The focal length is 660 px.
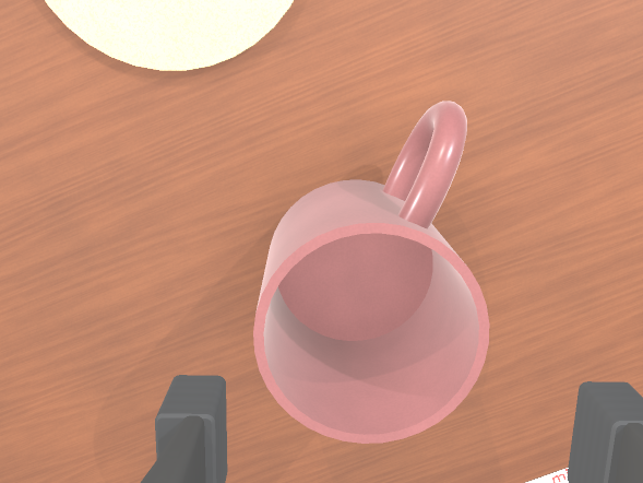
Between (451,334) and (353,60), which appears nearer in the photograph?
(451,334)

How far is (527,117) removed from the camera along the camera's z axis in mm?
253

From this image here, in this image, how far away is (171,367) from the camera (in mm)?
275

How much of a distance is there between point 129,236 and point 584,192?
0.18 m

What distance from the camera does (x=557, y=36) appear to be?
246 millimetres

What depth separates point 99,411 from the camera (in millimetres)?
279

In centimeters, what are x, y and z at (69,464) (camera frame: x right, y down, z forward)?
(-10.9, 9.6, 28.5)

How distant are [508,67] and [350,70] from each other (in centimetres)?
5.8

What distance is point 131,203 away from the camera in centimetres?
25.8

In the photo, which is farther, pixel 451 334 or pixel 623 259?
pixel 623 259

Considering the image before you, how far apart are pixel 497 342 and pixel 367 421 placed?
9.1 centimetres

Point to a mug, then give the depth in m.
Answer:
[373, 299], 0.265 m

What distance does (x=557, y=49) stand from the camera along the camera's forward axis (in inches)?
9.72

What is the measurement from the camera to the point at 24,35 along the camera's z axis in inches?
9.51

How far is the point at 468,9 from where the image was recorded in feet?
0.80

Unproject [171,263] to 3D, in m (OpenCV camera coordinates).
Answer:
(-0.060, 0.009, 0.264)

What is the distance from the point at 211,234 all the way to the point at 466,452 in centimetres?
14.4
